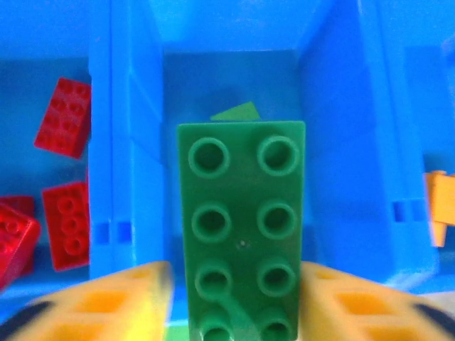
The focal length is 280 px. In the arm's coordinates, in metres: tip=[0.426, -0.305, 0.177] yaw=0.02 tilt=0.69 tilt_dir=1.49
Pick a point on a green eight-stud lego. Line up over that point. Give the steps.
Green eight-stud lego: at (242, 227)
Where the gripper would land: (230, 257)
Offset right in the picture: about 0.001 m
Offset up in the picture: about 0.010 m
Picture right, in the arm's axes = (cos(yaw), sin(yaw)) = (cos(0.02), sin(0.02)) = (1.000, 0.020)
Picture up, in the arm's axes = (-sin(yaw), cos(yaw)) = (-0.020, 1.000)
Move = offset right * picture right + offset up * picture up = 0.001 * (1.000, 0.020) + 0.010 * (-0.020, 1.000) = (0.001, 0.010) m
New position = tip + move = (0.426, -0.305) + (0.001, 0.010) = (0.427, -0.295) m
Length of the move = sqrt(0.001^2 + 0.010^2) = 0.010 m
Lined up before the move (within 0.02 m)? 0.010 < 0.02, so yes
